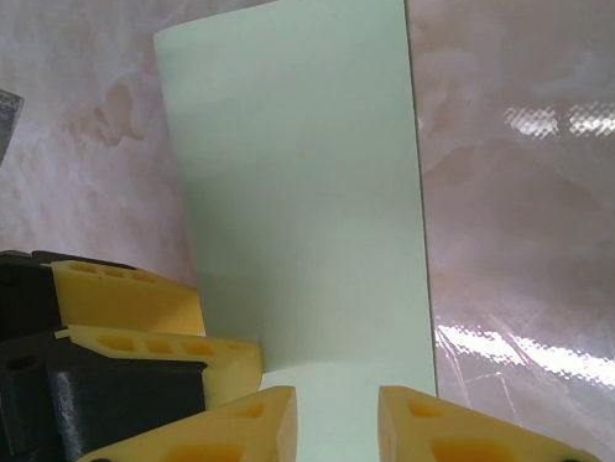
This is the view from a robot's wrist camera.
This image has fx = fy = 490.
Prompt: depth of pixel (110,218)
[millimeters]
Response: About 254 millimeters.

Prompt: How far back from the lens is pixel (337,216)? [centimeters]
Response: About 14.4 centimeters.

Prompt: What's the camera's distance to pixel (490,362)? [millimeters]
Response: About 119 millimeters.

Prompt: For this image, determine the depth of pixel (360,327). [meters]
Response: About 0.147 meters.

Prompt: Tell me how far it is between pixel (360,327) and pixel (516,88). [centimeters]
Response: About 8.0 centimeters.

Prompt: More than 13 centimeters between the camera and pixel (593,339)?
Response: No.

